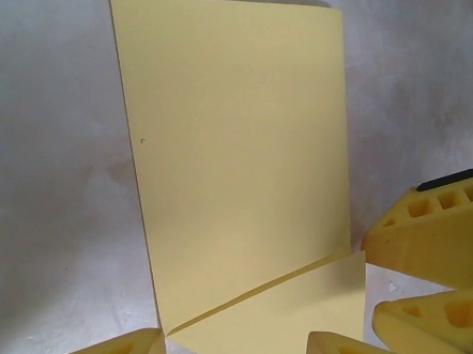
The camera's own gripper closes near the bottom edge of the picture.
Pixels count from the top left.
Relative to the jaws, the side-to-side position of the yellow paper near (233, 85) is 1 mm to the left.
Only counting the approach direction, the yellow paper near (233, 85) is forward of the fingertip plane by 73 mm.
